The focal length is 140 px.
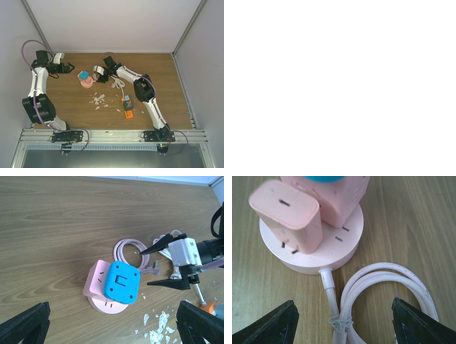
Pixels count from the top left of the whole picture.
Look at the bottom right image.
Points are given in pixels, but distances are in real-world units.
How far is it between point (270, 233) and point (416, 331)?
13.2 centimetres

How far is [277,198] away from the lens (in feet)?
0.287

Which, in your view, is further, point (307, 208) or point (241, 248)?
point (241, 248)

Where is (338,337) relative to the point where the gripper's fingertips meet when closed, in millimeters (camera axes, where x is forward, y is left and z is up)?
(13, 5, -29)

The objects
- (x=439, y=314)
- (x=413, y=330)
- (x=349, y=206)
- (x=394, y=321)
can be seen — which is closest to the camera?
(x=413, y=330)

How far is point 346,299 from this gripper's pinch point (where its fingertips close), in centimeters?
2.7

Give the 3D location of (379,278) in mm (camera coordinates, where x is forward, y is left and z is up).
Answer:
(134, -34, -17)

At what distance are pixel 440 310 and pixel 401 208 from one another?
131 millimetres

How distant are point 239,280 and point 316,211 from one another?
0.377 feet

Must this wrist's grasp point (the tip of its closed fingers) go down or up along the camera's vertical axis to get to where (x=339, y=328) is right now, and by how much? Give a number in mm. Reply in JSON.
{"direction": "down", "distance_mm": 22}

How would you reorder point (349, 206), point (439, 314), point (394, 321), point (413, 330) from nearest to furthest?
point (413, 330) → point (394, 321) → point (349, 206) → point (439, 314)

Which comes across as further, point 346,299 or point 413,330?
point 346,299

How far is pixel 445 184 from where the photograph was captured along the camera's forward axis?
0.203 metres

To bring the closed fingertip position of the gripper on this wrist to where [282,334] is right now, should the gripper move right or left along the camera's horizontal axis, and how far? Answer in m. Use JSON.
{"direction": "left", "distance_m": 0.035}

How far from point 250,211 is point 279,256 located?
0.090m

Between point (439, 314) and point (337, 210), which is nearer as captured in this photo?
point (337, 210)

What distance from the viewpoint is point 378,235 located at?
0.549 ft

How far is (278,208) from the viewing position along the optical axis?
8.5cm

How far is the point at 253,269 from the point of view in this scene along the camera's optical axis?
14.3 centimetres

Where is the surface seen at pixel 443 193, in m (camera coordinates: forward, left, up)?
(0.197, -0.145, 0.097)

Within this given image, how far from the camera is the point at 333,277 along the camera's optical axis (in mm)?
147

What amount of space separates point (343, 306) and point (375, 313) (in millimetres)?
40

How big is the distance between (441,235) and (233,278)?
9.69 inches

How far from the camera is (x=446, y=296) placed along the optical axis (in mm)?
150

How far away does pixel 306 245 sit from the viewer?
105 mm

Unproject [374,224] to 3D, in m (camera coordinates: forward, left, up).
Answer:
(0.171, -0.038, 0.045)

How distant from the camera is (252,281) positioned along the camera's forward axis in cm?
13.9
